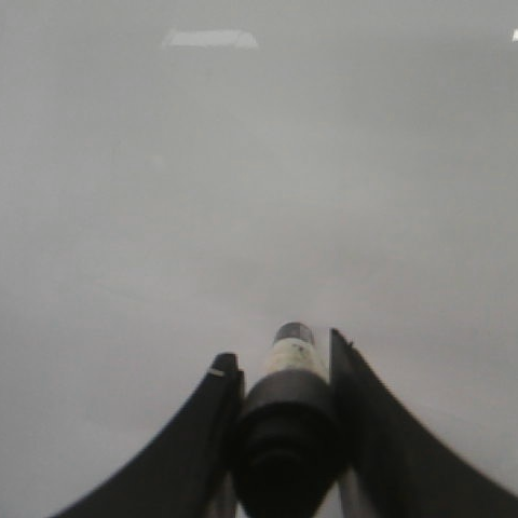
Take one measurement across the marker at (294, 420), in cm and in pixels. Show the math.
Physical size: about 1.7 cm
Endpoints: (232, 430), (335, 415)
Size in the image = sqrt((335 - 232)^2 + (430 - 415)^2) = 104 px
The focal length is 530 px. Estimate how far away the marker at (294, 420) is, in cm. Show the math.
Depth = focal length * physical size / size in the image = 530 * 1.7 / 104 = 8.7 cm
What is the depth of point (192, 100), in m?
0.24
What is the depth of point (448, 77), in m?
0.21
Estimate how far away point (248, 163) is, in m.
0.23
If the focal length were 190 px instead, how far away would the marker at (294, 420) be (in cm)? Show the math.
Depth = focal length * physical size / size in the image = 190 * 1.7 / 104 = 3.1 cm
